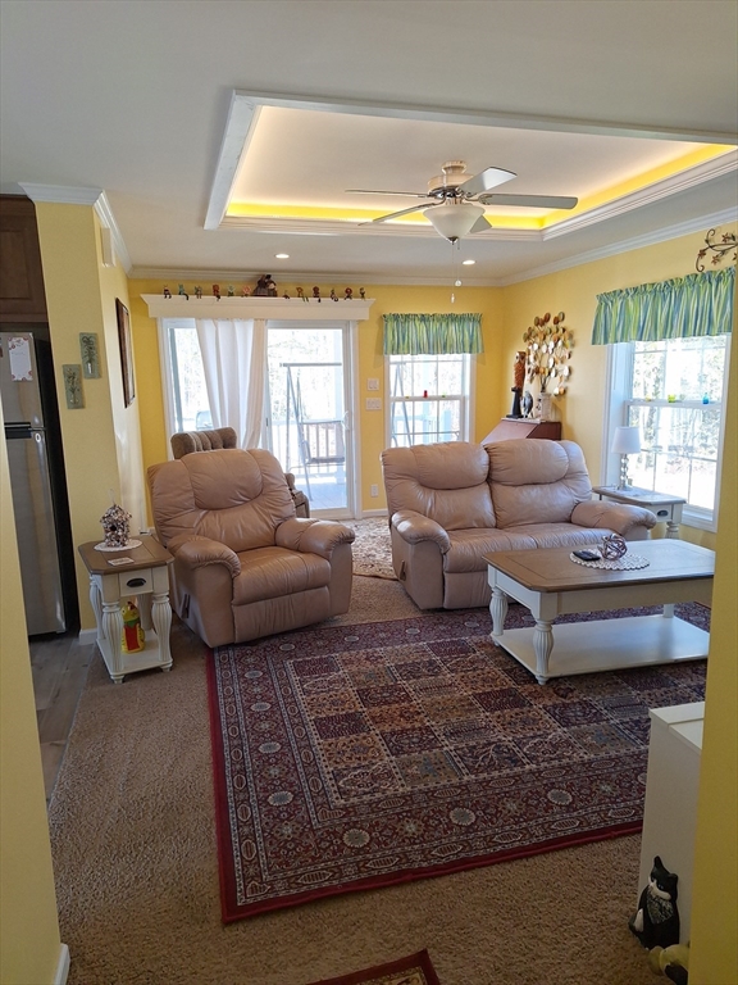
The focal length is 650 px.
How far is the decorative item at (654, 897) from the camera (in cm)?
168.2
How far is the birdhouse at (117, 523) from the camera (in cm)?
368.7
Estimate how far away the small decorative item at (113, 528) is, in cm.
368.7
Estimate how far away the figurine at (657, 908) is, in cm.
168.2
